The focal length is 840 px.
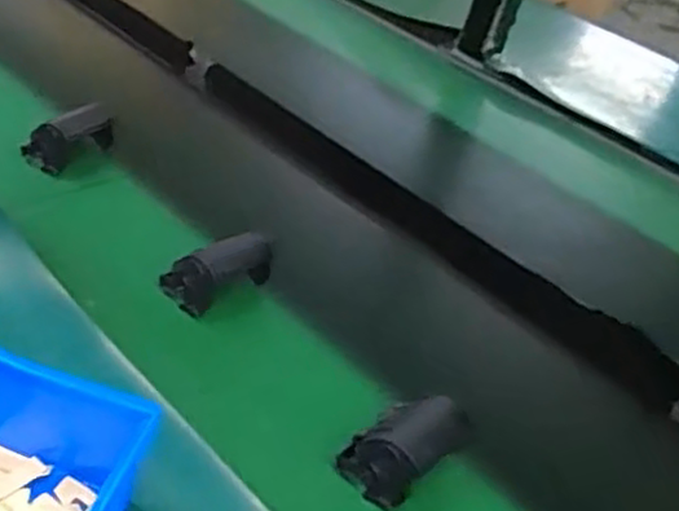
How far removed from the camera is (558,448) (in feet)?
2.181

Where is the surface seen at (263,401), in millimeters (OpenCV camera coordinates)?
(-48, 91, 521)

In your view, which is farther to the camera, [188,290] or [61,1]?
[61,1]

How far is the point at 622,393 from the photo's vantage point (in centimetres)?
65.4

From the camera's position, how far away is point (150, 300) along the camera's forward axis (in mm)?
587

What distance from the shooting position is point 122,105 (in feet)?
2.914

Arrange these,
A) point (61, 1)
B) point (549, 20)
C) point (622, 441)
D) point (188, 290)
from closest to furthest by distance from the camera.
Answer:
point (188, 290) → point (622, 441) → point (61, 1) → point (549, 20)

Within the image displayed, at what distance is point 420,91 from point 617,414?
0.505m

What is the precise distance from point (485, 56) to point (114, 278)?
0.622m

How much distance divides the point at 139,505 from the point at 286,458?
99mm

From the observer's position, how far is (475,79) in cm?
104.5

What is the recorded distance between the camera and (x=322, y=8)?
1131mm

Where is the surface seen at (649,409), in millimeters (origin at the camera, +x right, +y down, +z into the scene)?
(221, 111, 640)

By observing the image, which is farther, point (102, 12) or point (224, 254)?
point (102, 12)

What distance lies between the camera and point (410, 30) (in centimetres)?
111.1

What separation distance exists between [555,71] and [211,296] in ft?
2.340

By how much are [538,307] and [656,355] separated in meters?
0.094

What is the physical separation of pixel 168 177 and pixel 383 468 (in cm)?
47.9

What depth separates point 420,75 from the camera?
41.45 inches

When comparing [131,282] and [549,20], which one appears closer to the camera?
[131,282]

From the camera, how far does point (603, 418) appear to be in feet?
2.150

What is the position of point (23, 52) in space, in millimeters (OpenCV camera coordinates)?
(-352, -228, 907)

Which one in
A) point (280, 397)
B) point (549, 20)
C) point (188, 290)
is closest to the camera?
point (280, 397)
